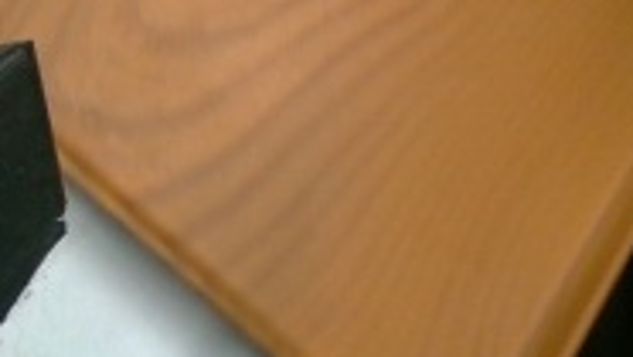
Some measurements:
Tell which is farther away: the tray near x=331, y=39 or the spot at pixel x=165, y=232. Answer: the tray near x=331, y=39
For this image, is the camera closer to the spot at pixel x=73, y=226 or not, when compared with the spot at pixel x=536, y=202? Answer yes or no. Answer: yes
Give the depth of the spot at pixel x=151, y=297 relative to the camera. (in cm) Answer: 17.9 centimeters
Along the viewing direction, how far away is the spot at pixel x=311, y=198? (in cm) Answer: 19.5 centimeters
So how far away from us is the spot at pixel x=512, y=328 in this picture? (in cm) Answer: 19.2 centimeters
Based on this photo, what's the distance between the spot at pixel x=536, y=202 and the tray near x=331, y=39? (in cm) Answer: 7.6 centimeters
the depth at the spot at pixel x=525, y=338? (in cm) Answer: 19.1 centimeters
